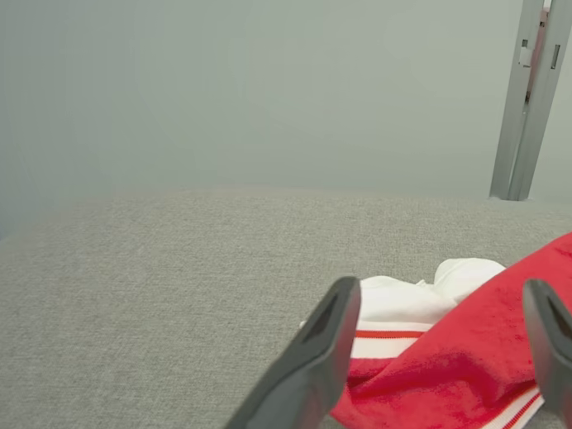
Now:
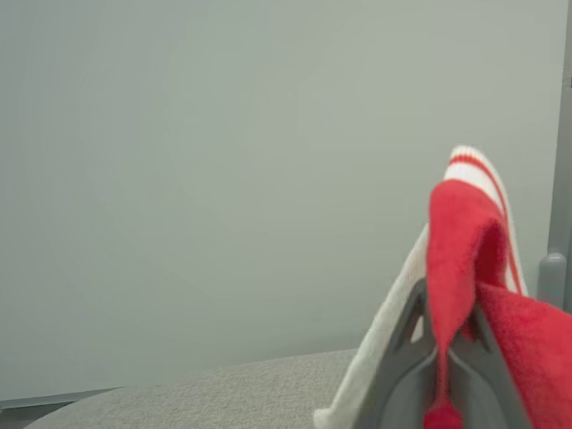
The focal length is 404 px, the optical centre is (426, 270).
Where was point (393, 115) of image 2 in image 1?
[388, 63]
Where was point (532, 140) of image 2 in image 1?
[487, 101]
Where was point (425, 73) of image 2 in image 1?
[416, 36]
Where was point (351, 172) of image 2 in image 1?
[350, 101]
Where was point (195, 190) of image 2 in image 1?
[229, 94]
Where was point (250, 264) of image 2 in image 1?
[258, 164]
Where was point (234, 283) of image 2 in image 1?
[242, 178]
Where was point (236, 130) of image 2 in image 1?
[271, 52]
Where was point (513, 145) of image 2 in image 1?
[473, 103]
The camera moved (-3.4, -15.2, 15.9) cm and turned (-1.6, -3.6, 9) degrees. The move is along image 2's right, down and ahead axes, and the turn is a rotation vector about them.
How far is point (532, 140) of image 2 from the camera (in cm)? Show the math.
Match in image 1: (487, 101)
Lens distortion: small
Corrected for the turn = (487, 101) rotated by (1.6, 3.6, -9) degrees = (485, 76)
Parallax in y = 76 - 140 = -64 px
Pixels from centre = 76 - 270 = -194 px
Depth = (focal length * move down - pixels from centre * move ahead) / parallax = (404 * (-15.2) - (-194) * 15.9) / (-64) = (-6140.8 - (-3084.6)) / (-64) = -3056.2 / (-64) = 47.8 cm
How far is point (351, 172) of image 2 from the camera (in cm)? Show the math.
Match in image 1: (350, 101)
Lens distortion: small
Corrected for the turn = (350, 101) rotated by (1.6, 3.6, -9) degrees = (349, 102)
Parallax in y = 102 - 172 = -70 px
Pixels from centre = 102 - 270 = -168 px
Depth = (focal length * move down - pixels from centre * move ahead) / parallax = (404 * (-15.2) - (-168) * 15.9) / (-70) = (-6140.8 - (-2671.2)) / (-70) = -3469.6 / (-70) = 49.6 cm
